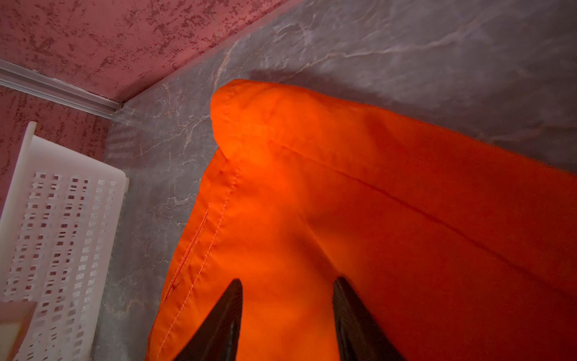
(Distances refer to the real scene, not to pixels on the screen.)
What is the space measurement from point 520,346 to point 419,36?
115 millimetres

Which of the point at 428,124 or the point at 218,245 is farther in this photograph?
the point at 218,245

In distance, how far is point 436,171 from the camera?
0.082 metres

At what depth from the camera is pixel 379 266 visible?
89 millimetres

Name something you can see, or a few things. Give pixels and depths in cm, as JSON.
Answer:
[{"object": "white basket", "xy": [62, 234], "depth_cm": 24.8}]

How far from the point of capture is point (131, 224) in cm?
27.6

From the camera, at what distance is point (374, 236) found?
0.092 meters

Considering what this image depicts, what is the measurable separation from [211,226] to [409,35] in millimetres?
163

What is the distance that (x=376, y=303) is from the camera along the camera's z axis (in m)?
0.087

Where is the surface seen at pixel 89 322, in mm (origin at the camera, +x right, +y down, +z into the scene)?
(-271, 191, 280)

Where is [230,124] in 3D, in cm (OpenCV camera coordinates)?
(-4.0, -3.4, 14.6)

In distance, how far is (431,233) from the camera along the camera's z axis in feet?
0.267

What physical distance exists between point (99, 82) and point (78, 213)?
23.6 cm

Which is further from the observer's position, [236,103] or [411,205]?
[236,103]

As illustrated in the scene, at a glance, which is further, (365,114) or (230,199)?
(230,199)

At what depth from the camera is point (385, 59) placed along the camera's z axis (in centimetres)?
10.2

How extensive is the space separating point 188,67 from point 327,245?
0.251 m

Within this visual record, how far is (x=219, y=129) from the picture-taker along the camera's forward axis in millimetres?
155
